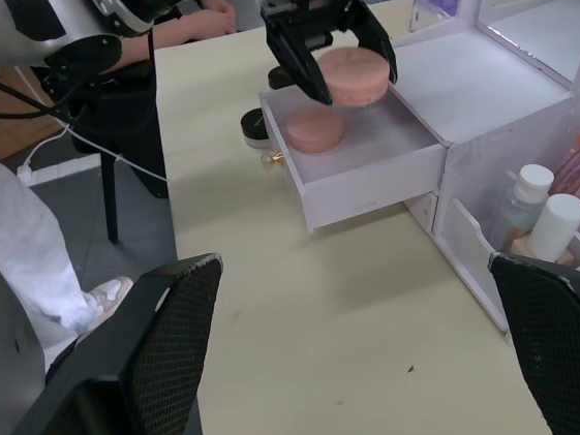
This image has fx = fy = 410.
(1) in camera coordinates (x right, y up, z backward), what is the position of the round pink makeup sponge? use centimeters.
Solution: [2.4, 11.2, -29.4]
